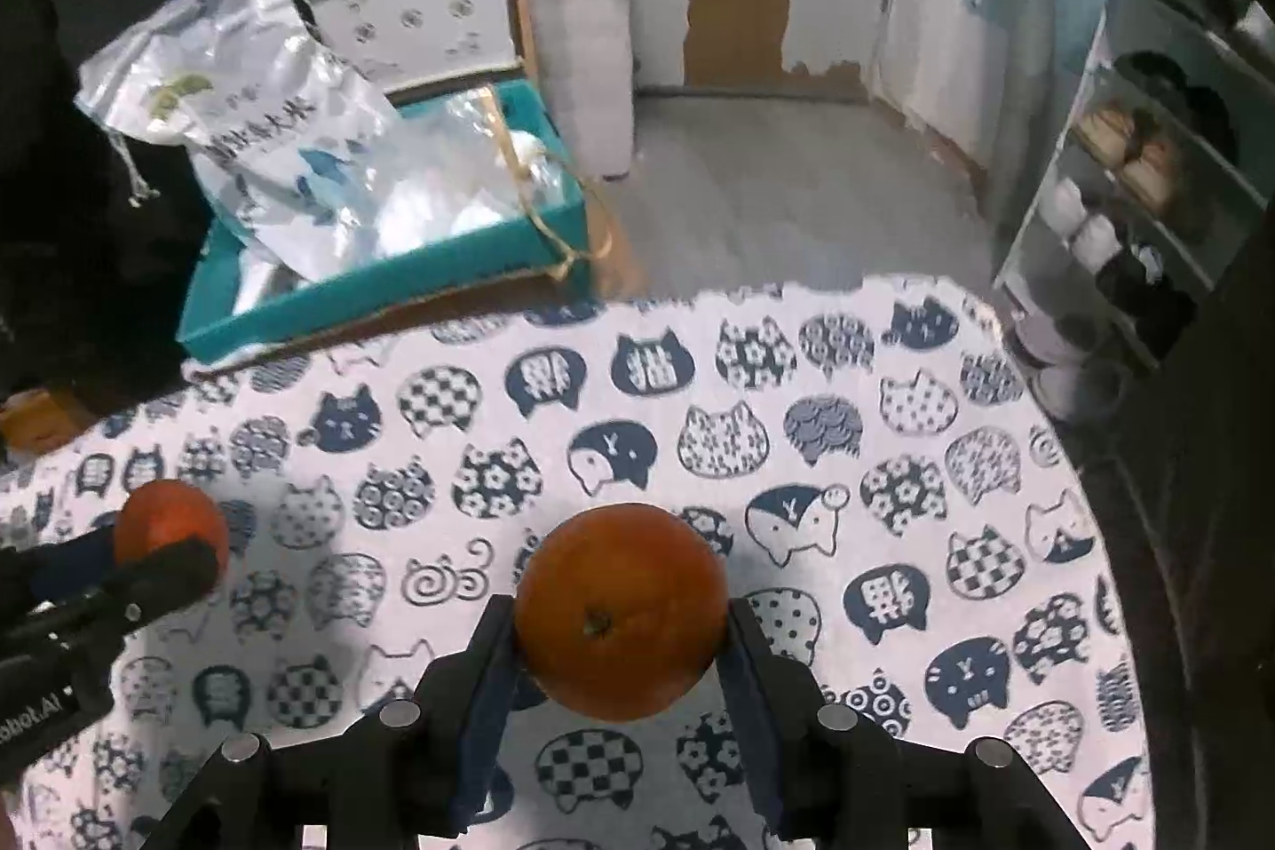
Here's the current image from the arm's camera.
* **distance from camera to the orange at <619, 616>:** 100 millimeters
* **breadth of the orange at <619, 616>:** 42 millimeters
